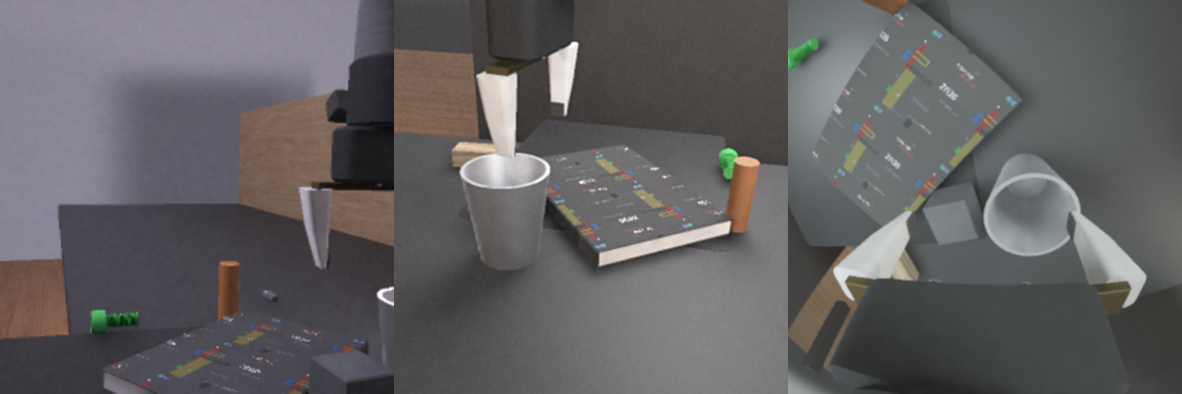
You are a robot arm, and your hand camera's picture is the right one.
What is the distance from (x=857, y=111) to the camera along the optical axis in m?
0.218

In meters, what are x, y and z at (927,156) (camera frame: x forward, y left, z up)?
(0.236, 0.059, 0.040)

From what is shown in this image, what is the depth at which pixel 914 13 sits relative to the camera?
17.0 cm

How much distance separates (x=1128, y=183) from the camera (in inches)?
9.70

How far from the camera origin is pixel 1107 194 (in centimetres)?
25.5

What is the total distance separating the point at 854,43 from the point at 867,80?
0.189 feet

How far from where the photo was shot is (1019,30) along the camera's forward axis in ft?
0.611

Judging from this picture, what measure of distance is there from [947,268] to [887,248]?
0.730 ft

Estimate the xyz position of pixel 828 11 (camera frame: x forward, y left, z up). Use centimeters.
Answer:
(17.8, 18.9, 21.5)

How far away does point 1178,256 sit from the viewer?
0.959ft

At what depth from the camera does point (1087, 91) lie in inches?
8.13

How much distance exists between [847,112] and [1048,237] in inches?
9.54

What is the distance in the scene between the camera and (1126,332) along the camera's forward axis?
1.390 feet

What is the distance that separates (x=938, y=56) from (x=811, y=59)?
0.583ft

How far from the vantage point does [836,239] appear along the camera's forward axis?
327 mm

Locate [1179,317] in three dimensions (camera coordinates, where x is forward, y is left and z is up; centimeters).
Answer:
(39.4, -47.1, -29.9)

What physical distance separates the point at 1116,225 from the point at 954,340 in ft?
0.916
